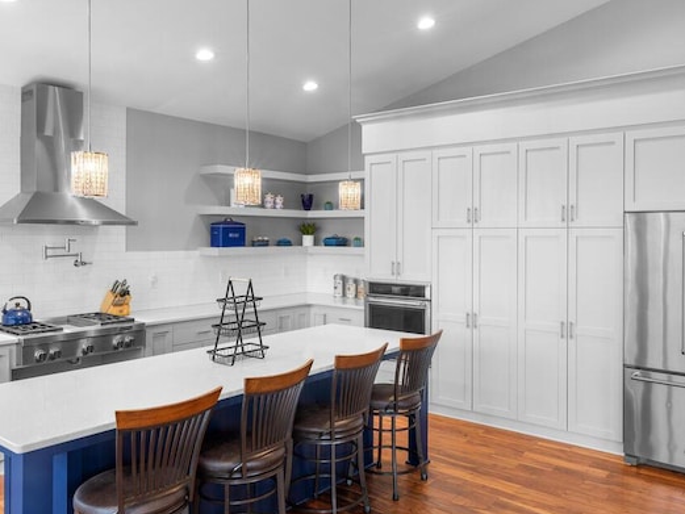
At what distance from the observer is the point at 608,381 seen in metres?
4.35

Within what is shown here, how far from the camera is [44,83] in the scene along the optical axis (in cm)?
463

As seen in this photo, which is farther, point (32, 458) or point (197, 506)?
point (197, 506)

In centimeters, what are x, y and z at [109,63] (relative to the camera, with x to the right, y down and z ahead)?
(-187, -156, 460)

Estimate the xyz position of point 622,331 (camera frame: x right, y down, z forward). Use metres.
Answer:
(2.12, 0.57, 4.27)

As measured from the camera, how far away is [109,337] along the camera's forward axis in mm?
4637

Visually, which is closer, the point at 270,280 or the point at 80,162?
the point at 80,162

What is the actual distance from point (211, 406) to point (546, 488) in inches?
99.3

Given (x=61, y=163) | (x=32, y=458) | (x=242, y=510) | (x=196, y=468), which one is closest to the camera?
(x=32, y=458)

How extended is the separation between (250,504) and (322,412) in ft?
2.06

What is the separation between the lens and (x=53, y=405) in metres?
2.45

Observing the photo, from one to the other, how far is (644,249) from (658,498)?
5.46 feet

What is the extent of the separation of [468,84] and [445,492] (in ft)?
12.9

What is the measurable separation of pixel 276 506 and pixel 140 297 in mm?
2874

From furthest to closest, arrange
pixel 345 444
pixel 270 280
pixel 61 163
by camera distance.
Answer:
pixel 270 280
pixel 61 163
pixel 345 444

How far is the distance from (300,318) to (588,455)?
10.6 feet

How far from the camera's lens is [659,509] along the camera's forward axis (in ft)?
11.4

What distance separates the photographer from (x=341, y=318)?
6.28 metres

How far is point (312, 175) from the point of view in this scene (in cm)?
719

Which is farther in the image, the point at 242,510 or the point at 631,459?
the point at 631,459

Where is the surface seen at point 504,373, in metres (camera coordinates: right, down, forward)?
(1.39, 1.00, 4.88)

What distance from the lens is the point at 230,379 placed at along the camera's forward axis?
9.53ft

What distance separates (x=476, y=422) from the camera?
5.10 metres
